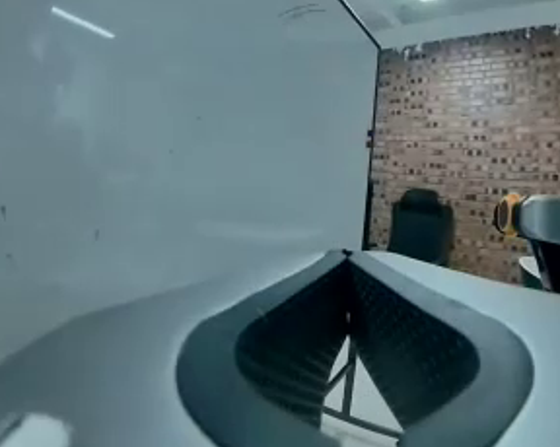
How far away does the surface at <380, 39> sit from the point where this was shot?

Roughly 96.3 inches

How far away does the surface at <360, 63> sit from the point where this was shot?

Roughly 34.3 inches

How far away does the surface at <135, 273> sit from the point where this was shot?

Roughly 17.4 inches

